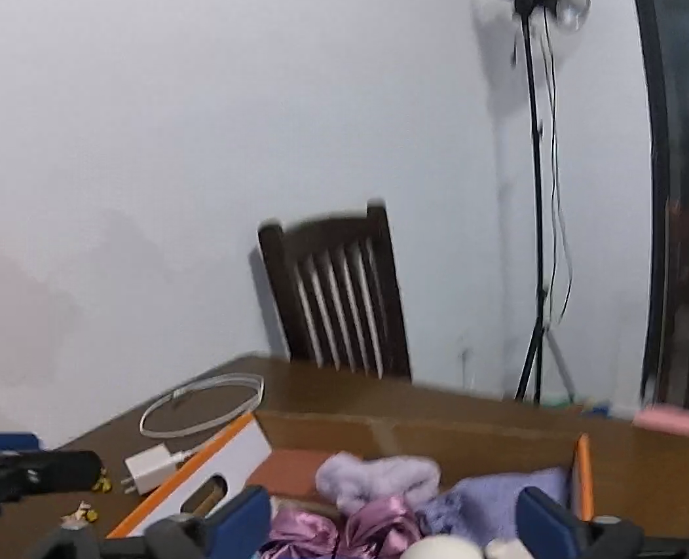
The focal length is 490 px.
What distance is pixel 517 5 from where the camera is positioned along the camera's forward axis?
1393 millimetres

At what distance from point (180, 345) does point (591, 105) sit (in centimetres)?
155.8

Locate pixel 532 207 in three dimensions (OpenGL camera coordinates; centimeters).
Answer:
(70.4, 29.9, -176.9)

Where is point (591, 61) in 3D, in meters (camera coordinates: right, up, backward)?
(0.847, 0.840, -1.493)

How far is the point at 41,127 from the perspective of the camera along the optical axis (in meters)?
0.583

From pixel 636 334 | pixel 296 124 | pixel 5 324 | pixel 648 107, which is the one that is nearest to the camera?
pixel 5 324

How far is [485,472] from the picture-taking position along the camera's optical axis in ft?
1.276

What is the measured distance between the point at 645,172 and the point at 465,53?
2.508 ft

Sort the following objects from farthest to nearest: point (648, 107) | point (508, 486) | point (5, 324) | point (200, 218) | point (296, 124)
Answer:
point (648, 107) → point (296, 124) → point (200, 218) → point (5, 324) → point (508, 486)

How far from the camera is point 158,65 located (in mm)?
725

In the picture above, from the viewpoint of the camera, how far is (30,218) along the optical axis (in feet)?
1.910

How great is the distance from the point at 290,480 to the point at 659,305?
168.2 centimetres

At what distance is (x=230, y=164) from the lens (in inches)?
33.98

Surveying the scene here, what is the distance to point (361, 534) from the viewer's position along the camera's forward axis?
31.5 cm

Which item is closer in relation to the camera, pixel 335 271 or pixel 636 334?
pixel 335 271

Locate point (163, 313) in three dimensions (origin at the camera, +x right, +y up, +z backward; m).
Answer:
(-0.298, -0.046, -0.765)

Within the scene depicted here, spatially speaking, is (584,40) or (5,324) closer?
(5,324)

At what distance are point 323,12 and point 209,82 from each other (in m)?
0.386

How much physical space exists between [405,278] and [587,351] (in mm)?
908

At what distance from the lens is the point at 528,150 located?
1727mm

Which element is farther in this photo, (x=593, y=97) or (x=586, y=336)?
(x=586, y=336)

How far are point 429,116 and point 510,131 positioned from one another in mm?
502

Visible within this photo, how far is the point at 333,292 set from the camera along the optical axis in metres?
1.016
